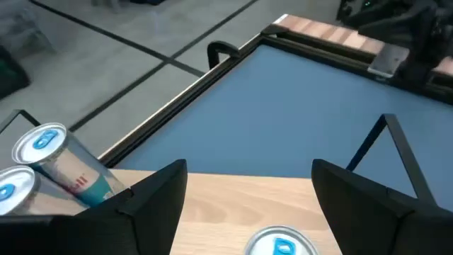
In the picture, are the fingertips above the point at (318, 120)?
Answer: No.
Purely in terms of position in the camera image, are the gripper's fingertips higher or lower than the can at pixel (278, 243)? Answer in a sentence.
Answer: The gripper's fingertips are higher in the camera image.
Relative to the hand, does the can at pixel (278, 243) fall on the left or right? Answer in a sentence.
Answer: Relative to my fingers, the can at pixel (278, 243) is on my right.
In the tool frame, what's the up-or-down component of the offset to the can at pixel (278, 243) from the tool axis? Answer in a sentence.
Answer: In the gripper frame, the can at pixel (278, 243)'s up/down displacement from the approach line is 3 in down.
